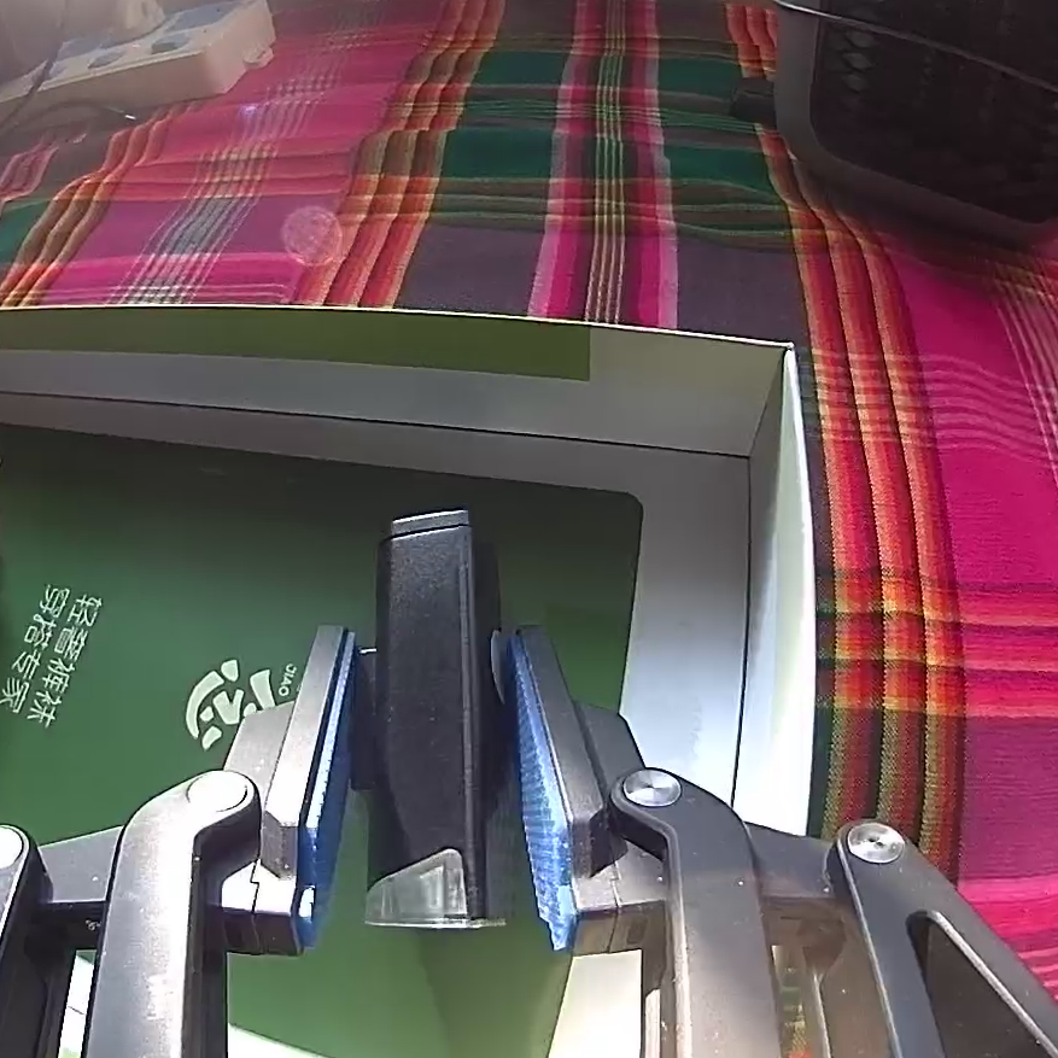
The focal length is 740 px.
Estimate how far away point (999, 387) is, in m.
0.152
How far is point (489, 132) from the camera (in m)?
0.247
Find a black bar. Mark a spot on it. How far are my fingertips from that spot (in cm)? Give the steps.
Where the fingertips would meet: at (431, 666), depth: about 12.9 cm
Black bar: at (431, 679), depth: about 10.5 cm
Forward = object depth - fingertip depth = 10.5 - 12.9 = -2.4 cm
Right of the fingertips: about 0.0 cm
Down from the fingertips: about -0.5 cm
Total distance = sqrt(forward^2 + right^2 + down^2) = sqrt((-2.4)^2 + 0.0^2 + (-0.5)^2) = 2.5 cm
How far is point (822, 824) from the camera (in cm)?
10.6
